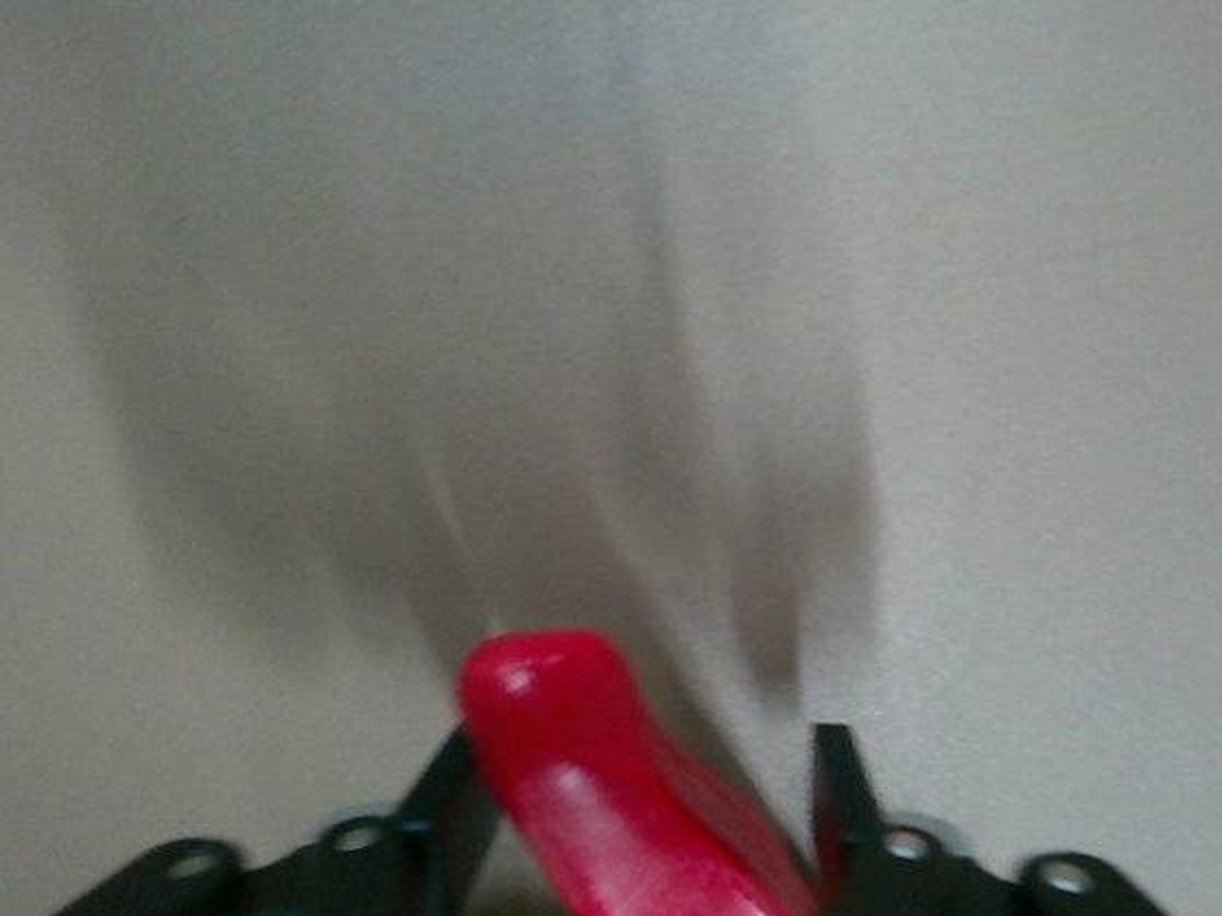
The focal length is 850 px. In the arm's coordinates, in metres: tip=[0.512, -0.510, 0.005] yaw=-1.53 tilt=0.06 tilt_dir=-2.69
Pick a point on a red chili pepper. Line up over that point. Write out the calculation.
Red chili pepper: pixel (621, 820)
Where the gripper would land: (653, 801)
Offset right in the image ≈ -0.003 m
Offset up in the image ≈ 0.014 m, ignoring height (the point only appears below the landing spot because of the viewpoint)
Image right, in the arm's axes = (cos(yaw), sin(yaw)) = (cos(-1.53), sin(-1.53)) = (0.041, -0.999)
Image up, in the arm's axes = (-sin(yaw), cos(yaw)) = (0.999, 0.041)
Move = offset right × image right + offset up × image up = -0.003 × (0.041, -0.999) + 0.014 × (0.999, 0.041) = (0.014, 0.004) m
New position = tip + move = (0.512, -0.510) + (0.014, 0.004) = (0.526, -0.506) m
Distance to move = √(0.014² + 0.004²) = 0.015 m
Lined up to begin with (within 0.02 m)? 0.015 < 0.02, so yes
